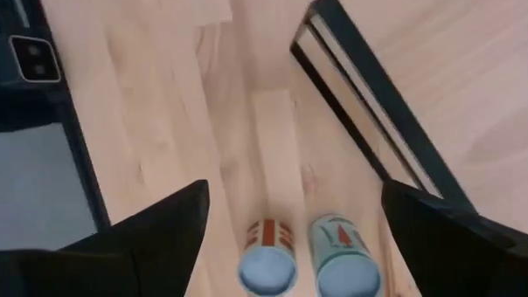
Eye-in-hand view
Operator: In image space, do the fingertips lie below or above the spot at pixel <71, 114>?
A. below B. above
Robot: A. below
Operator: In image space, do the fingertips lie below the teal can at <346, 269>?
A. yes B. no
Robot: B. no
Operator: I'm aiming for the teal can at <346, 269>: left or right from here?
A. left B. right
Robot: B. right
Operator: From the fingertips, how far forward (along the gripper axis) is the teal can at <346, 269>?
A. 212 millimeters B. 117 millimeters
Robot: B. 117 millimeters
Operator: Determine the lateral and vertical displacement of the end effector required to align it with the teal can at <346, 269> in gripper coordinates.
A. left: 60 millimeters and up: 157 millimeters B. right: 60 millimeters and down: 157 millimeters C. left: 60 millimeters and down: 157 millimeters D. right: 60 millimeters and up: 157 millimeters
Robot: B. right: 60 millimeters and down: 157 millimeters
